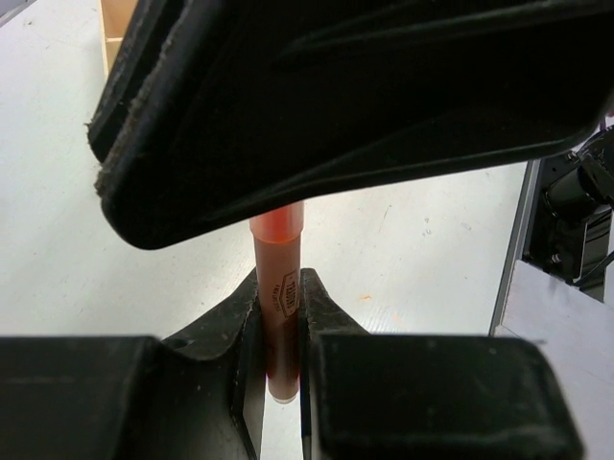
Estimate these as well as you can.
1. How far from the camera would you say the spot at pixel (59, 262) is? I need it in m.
About 0.372 m
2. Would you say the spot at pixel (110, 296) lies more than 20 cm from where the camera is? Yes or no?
Yes
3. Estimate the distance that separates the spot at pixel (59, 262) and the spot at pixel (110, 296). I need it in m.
About 0.064 m
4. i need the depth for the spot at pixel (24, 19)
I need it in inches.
About 19.0 in
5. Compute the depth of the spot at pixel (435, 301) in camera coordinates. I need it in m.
About 0.420 m
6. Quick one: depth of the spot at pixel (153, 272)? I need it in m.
About 0.384 m
